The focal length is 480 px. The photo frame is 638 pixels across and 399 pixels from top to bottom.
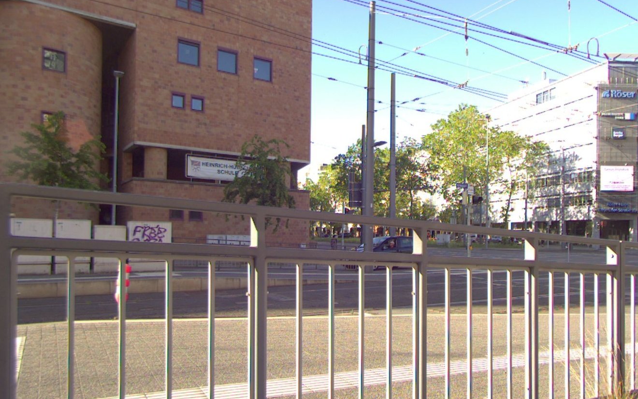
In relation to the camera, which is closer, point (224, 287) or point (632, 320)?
point (632, 320)

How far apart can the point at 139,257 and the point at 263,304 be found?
6128 mm

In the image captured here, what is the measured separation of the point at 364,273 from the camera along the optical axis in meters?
15.2

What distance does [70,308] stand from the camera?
804cm

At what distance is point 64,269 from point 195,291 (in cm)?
422

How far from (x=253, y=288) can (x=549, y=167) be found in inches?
2886

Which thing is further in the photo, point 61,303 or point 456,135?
point 456,135

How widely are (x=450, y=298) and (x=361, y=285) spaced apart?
8.98ft

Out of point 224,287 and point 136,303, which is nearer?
point 136,303

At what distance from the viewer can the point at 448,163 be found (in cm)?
6807

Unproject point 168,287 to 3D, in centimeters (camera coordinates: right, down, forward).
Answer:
(-348, 195, 1097)

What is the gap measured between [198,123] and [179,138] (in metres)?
1.63

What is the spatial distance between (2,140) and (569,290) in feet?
88.7

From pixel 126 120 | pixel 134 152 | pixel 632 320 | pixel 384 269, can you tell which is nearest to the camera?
pixel 632 320

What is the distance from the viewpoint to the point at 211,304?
8.43 meters

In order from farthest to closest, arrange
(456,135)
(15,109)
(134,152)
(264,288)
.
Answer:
(456,135), (134,152), (15,109), (264,288)

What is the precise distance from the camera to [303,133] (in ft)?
114

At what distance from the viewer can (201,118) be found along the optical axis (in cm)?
3075

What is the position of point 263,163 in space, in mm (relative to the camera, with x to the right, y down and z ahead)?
(-3041, -1867, 26271)

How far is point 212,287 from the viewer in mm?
11378

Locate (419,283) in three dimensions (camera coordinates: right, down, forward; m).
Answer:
(2.66, 2.13, 12.45)

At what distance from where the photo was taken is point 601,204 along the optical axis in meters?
64.2

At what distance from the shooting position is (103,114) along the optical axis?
3389cm
